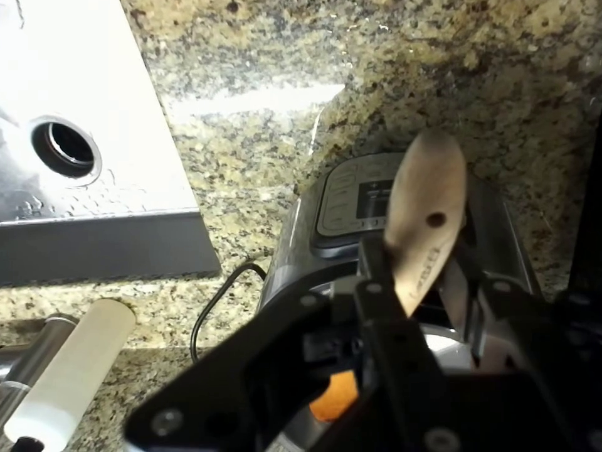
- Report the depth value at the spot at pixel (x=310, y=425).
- Roughly 38.9 centimeters from the viewpoint.
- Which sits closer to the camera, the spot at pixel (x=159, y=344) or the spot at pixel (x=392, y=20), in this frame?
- The spot at pixel (x=392, y=20) is nearer.
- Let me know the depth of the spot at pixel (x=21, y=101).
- I'd estimate 65.8 centimeters.
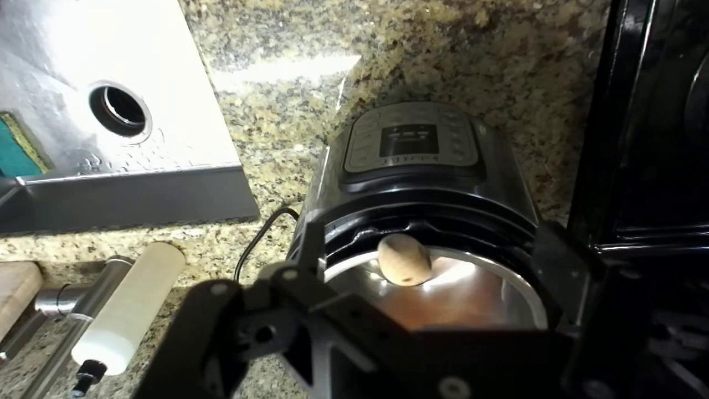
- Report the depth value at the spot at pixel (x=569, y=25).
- Roughly 37.4 centimeters from the viewpoint.
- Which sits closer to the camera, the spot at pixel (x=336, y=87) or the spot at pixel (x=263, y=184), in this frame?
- The spot at pixel (x=336, y=87) is nearer.
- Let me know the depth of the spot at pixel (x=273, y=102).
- I'd estimate 44.8 centimeters.
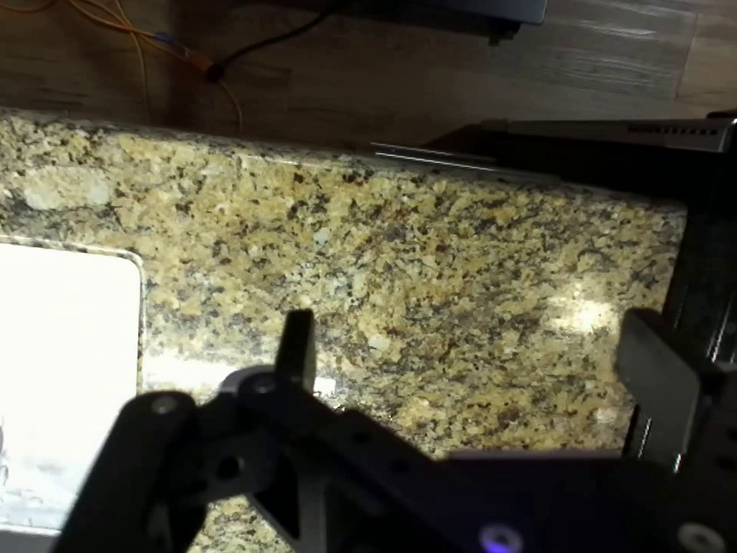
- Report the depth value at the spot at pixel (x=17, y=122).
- Roughly 38.7 centimeters from the viewpoint.
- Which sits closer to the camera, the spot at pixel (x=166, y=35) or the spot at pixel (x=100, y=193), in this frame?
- The spot at pixel (x=100, y=193) is nearer.
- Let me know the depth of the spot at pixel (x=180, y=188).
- I'd estimate 40.2 centimeters.
